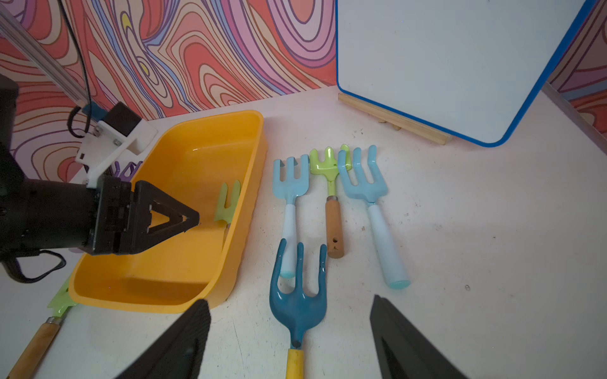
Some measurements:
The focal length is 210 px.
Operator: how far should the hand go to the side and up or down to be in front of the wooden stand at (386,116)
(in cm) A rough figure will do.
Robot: Right by 16 centimetres, up by 3 centimetres
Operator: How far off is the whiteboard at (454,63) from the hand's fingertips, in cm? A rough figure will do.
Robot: 33 centimetres
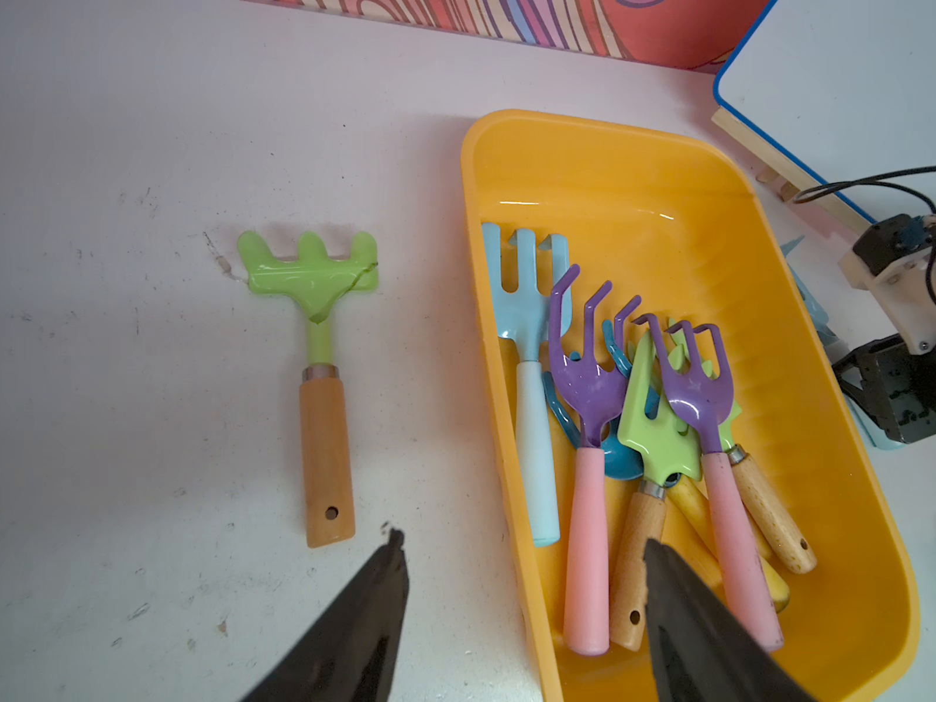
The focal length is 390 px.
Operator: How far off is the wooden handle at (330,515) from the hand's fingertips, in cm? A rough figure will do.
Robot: 14 centimetres
